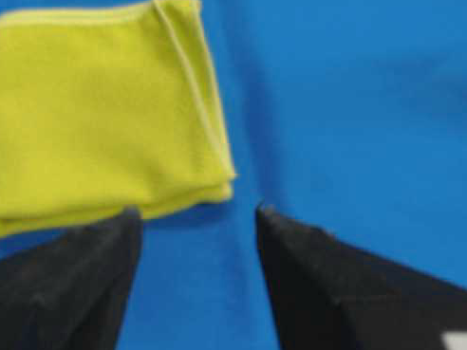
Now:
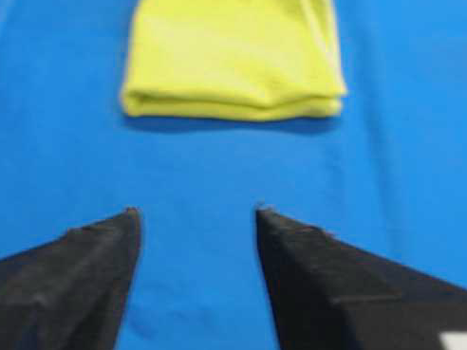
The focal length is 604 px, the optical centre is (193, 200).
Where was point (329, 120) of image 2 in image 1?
[224, 205]
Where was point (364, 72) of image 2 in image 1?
[259, 124]
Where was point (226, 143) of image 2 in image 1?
hidden
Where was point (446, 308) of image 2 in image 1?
on the gripper
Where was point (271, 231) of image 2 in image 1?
on the gripper
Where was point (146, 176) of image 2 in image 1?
hidden
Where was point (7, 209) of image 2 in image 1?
out of view
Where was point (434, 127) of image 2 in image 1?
[347, 197]
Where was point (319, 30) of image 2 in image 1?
[197, 83]
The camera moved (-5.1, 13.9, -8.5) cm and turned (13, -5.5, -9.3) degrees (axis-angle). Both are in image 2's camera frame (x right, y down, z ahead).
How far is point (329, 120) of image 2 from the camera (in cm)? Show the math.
In image 1: (224, 205)
Lens distortion: small
With the camera's turn undone = (224, 205) rotated by (-13, 5.5, 9.3) degrees = (272, 355)
Shift in y = 355 − 120 = 235 px
Pixels from centre = 355 − 200 = 155 px
Depth = (focal length × move down − pixels from centre × move ahead) ÷ shift = (604 × 13.9 − 155 × (-8.5)) ÷ 235 = (8395.6 − (-1317.5)) ÷ 235 = 9713.1 ÷ 235 = 41.3 cm
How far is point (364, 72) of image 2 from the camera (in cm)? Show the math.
In image 1: (259, 124)
Lens distortion: small
With the camera's turn undone = (259, 124) rotated by (-13, 5.5, 9.3) degrees = (319, 278)
Shift in y = 278 − 72 = 206 px
Pixels from centre = 278 − 200 = 78 px
Depth = (focal length × move down − pixels from centre × move ahead) ÷ shift = (604 × 13.9 − 78 × (-8.5)) ÷ 206 = (8395.6 − (-663)) ÷ 206 = 9058.6 ÷ 206 = 44.0 cm
